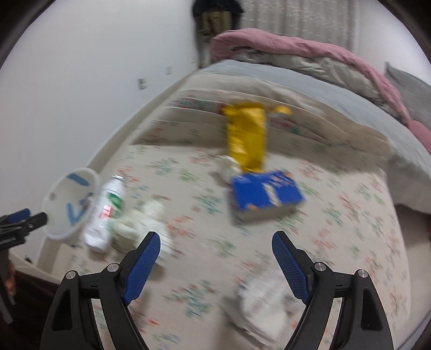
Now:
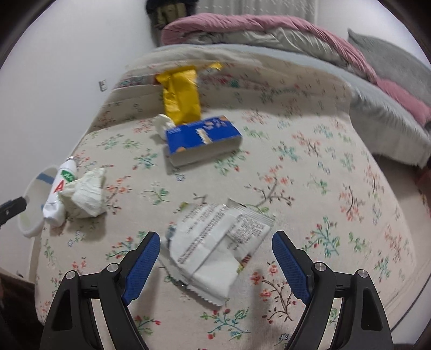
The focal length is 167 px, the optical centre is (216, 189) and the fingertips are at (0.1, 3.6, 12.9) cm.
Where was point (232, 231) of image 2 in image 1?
[288, 292]
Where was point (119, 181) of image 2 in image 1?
[178, 222]
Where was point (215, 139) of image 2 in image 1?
[283, 200]
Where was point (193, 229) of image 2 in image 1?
[259, 289]
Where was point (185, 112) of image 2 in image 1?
[251, 157]
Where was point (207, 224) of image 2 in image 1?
[270, 285]
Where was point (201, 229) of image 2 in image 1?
[265, 289]
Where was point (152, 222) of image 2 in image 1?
[217, 274]
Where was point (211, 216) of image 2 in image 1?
[274, 278]
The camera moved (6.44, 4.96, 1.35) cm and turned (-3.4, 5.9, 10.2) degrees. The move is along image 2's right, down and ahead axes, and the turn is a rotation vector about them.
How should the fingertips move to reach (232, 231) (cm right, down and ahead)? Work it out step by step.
In image 1: (288, 292)
Lens distortion: too large to triangulate
Estimated depth ≈ 13.9 cm
Right of the camera = (x − centre x) × depth ÷ focal length = (232 − 216) × 13.9 ÷ 167 = 1.3 cm
Down from the camera = (y − centre y) × depth ÷ focal length = (231 − 189) × 13.9 ÷ 167 = 3.5 cm
From the fingertips = (right, down, depth) − fingertips = (1.3, 3.5, 13.9) − (0.1, 3.6, 12.9) = (1.2, -0.1, 1.0) cm
Between the fingers? maybe
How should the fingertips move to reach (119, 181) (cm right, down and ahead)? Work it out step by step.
In image 1: (178, 222)
Lens distortion: too large to triangulate
Estimated depth ≈ 19.2 cm
Right of the camera ≈ -12.7 cm
Down from the camera ≈ -1.0 cm
From the fingertips = (right, down, depth) − fingertips = (-12.7, -1.0, 19.2) − (0.1, 3.6, 12.9) = (-12.8, -4.6, 6.3) cm
Between the fingers? no
